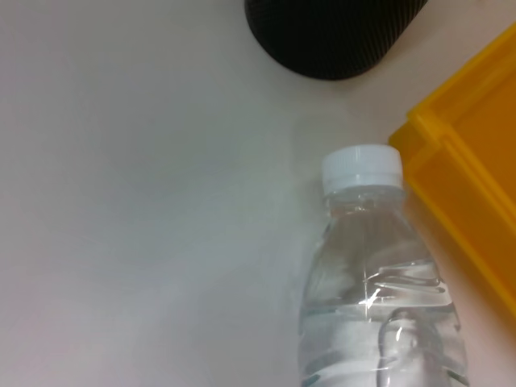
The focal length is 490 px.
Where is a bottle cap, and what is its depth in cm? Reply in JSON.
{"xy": [359, 165], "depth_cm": 18.6}
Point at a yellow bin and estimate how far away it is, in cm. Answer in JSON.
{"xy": [455, 143], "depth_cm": 17.3}
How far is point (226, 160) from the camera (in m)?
0.22
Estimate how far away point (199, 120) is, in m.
0.22
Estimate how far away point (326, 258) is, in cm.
19.3
